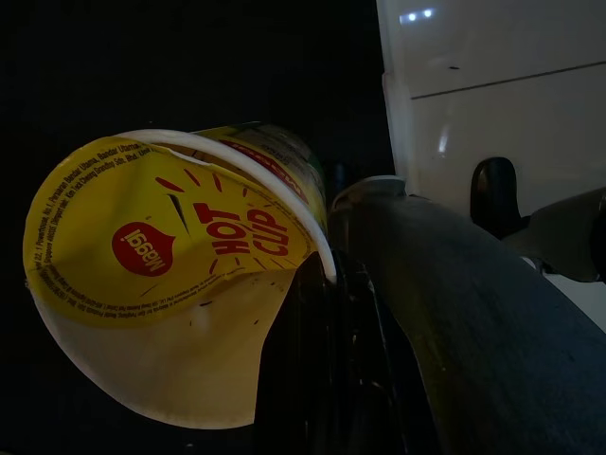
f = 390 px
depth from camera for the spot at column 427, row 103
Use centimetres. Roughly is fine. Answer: 59 cm, roughly.
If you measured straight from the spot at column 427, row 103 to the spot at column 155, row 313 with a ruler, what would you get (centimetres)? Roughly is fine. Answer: About 55 cm apart.
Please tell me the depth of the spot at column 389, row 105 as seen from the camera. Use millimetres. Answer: About 576 mm from the camera.
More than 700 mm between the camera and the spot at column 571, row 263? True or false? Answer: False
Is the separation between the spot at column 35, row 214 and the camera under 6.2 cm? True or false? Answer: False
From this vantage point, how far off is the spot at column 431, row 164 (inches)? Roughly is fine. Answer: Depth: 24 in.
